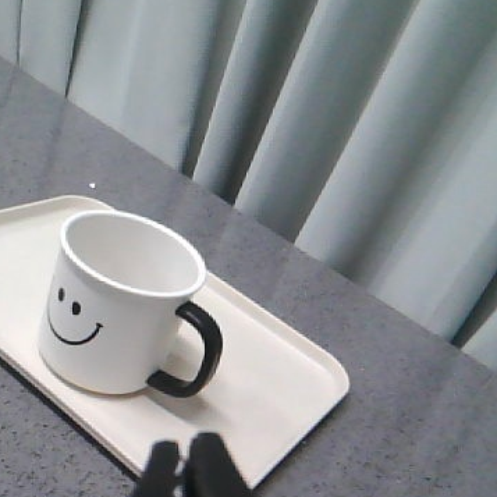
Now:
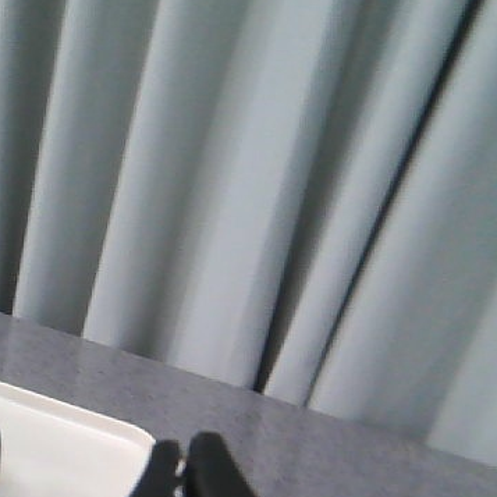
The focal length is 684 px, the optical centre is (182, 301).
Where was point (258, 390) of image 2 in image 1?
[457, 345]
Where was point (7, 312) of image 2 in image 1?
[230, 202]
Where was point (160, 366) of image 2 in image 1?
[364, 295]
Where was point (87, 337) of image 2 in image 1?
[299, 245]
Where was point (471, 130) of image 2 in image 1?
out of view
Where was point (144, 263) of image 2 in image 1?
[376, 190]
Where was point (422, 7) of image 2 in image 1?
out of view
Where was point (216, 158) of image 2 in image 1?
[490, 98]
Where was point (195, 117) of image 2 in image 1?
[481, 49]
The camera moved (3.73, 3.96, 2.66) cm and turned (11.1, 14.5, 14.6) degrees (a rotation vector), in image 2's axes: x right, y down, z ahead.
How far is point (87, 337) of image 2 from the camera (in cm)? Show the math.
Same point in image 1: (299, 245)
Lens distortion: small
With the camera's turn undone = (299, 245) rotated by (-11.1, -14.5, -14.6) degrees = (125, 372)
Disparity in x = 125 − 87 = 38 px
Pixels from centre = 125 − 182 = -57 px
Depth = (focal length × move right − pixels from centre × move ahead) / disparity = (684 × 3.73 − (-57) × 2.66) / 38 = (2551.32 − (-151.62)) / 38 = 2702.94 / 38 = 71.1 cm
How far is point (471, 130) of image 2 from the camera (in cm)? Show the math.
Same point in image 1: out of view, so can't triangulate
Depth ≈ 55.1 cm
